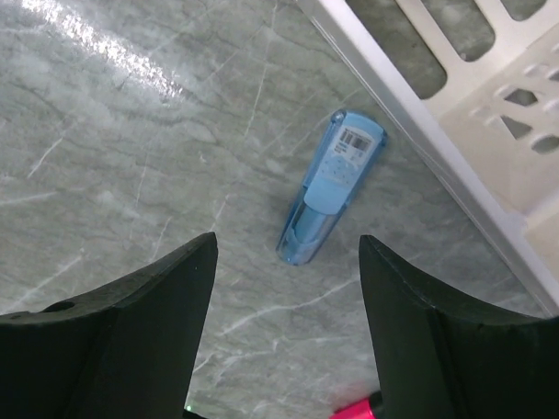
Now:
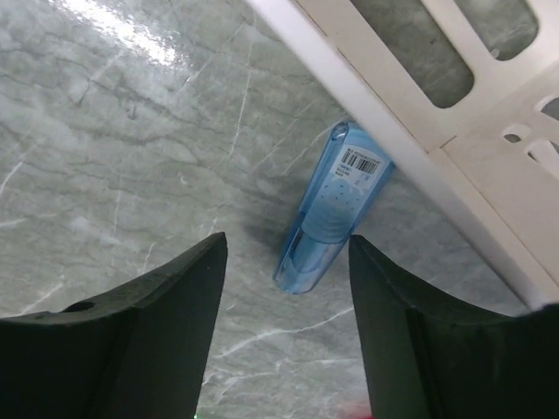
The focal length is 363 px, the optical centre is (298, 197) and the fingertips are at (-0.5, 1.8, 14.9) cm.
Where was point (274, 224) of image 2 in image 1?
[278, 200]
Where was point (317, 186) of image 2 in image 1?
[318, 161]
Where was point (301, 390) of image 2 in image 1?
[295, 370]
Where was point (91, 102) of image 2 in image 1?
[130, 87]
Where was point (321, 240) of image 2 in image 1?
[320, 211]
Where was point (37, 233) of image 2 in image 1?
[65, 206]
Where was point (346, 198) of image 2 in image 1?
[342, 173]
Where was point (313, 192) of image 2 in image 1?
[314, 167]
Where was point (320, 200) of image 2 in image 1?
[321, 174]
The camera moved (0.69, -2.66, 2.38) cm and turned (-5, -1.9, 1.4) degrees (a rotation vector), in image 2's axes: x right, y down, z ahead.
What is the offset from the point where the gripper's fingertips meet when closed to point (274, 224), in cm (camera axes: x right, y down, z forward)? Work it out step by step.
Match in image 1: (278, 200)
Lens distortion: small
Corrected for the turn = (278, 200) rotated by (5, 1.9, -1.4) degrees = (290, 169)
Parallax in y = 169 - 224 = -55 px
Pixels from centre = 169 - 197 = -28 px
Depth = (focal length * move down - pixels from centre * move ahead) / parallax = (363 * (-2.66) - (-28) * 2.38) / (-55) = (-965.58 - (-66.64)) / (-55) = -898.94 / (-55) = 16.3 cm
Right of the camera = (x - centre x) * depth / focal length = (274 - 298) * 16.3 / 363 = -1.1 cm
Down from the camera = (y - centre y) * depth / focal length = (224 - 197) * 16.3 / 363 = 1.2 cm
Offset = (right, down, depth) - fingertips = (-1.1, 1.2, 16.3) - (-0.5, 1.8, 14.9) = (-0.6, -0.6, 1.4) cm
Between the fingers? maybe
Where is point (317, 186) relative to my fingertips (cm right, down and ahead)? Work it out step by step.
Match in image 1: (318, 161)
Lens distortion: small
Corrected for the turn = (318, 161) rotated by (5, 1.9, -1.4) degrees = (329, 128)
Parallax in y = 128 - 186 = -58 px
Pixels from centre = 128 - 197 = -69 px
Depth = (focal length * move down - pixels from centre * move ahead) / parallax = (363 * (-2.66) - (-69) * 2.38) / (-58) = (-965.58 - (-164.22)) / (-58) = -801.36 / (-58) = 13.8 cm
Right of the camera = (x - centre x) * depth / focal length = (317 - 298) * 13.8 / 363 = 0.7 cm
Down from the camera = (y - centre y) * depth / focal length = (186 - 197) * 13.8 / 363 = -0.4 cm
Offset = (right, down, depth) - fingertips = (0.7, -0.4, 13.8) - (-0.5, 1.8, 14.9) = (1.2, -2.2, -1.1) cm
Between the fingers? no
